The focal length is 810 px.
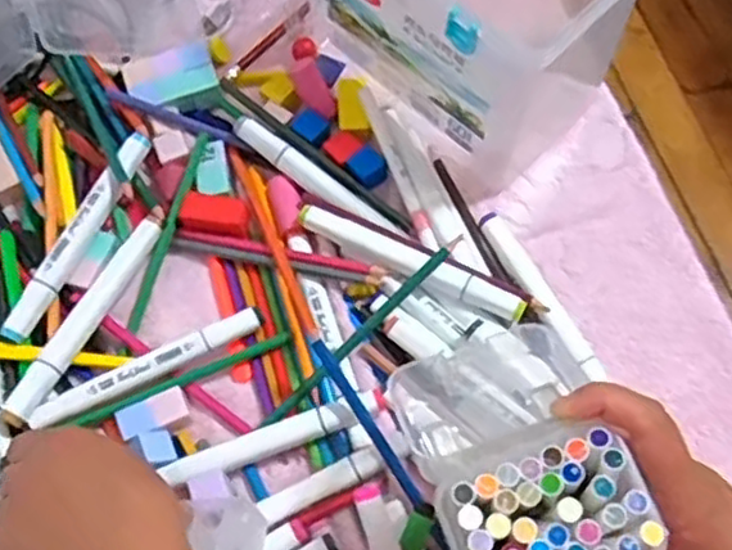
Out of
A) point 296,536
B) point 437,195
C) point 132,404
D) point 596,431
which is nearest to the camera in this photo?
point 596,431

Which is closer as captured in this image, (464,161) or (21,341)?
(21,341)

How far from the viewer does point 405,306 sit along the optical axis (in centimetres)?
51.6

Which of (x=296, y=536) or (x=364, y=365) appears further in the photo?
(x=364, y=365)

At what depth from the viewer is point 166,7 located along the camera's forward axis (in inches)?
24.87

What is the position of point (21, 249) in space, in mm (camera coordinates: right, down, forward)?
(-225, -16, 546)

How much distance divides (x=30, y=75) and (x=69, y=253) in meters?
0.171

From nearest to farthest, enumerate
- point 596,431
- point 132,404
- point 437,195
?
point 596,431
point 132,404
point 437,195

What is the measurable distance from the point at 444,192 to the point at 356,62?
0.110 meters

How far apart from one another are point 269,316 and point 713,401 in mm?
282

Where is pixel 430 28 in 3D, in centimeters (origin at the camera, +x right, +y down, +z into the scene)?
(3.8, -14.1, 47.6)

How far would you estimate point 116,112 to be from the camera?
0.567 meters

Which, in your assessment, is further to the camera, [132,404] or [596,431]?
[132,404]

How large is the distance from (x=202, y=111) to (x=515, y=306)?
26.3cm

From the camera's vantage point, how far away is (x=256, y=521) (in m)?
0.447

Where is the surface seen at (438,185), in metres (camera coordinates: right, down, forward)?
(0.049, -0.059, 0.547)

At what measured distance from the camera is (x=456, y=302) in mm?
507

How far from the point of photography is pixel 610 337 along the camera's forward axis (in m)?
0.511

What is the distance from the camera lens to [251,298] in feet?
1.738

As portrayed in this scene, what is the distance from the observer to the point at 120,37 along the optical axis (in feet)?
1.936

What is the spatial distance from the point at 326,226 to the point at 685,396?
0.248 meters

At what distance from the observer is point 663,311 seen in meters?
0.515

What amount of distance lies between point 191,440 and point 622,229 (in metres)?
0.312
